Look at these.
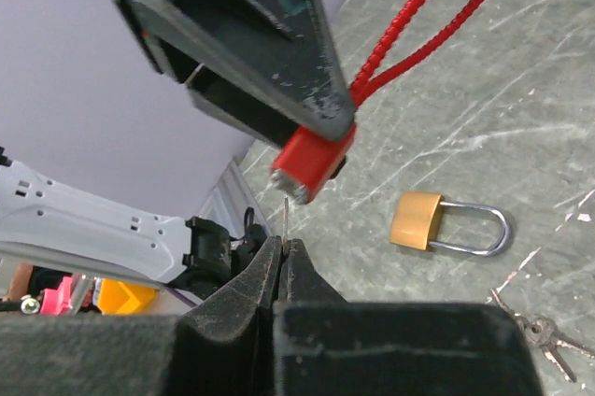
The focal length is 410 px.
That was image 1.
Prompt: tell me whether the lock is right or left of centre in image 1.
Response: right

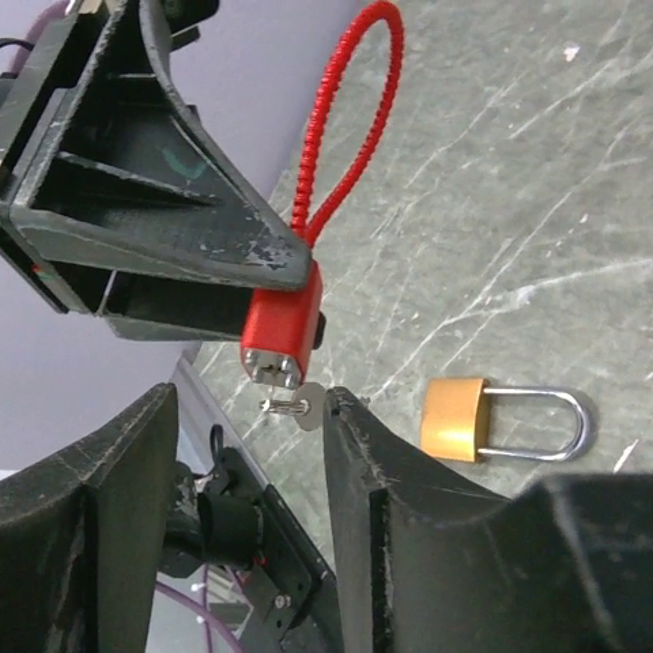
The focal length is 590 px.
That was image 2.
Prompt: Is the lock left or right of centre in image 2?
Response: right

